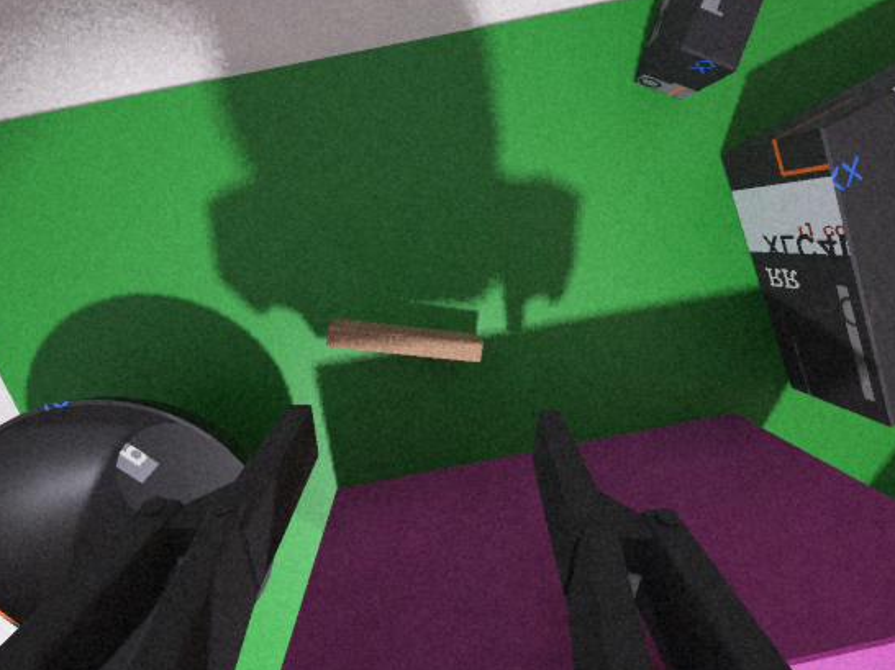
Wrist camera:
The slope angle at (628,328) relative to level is 0 deg.
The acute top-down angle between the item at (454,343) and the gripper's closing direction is 6 deg.
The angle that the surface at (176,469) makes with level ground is 0 deg.
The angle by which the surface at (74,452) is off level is 53 deg.
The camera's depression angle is 77 deg.
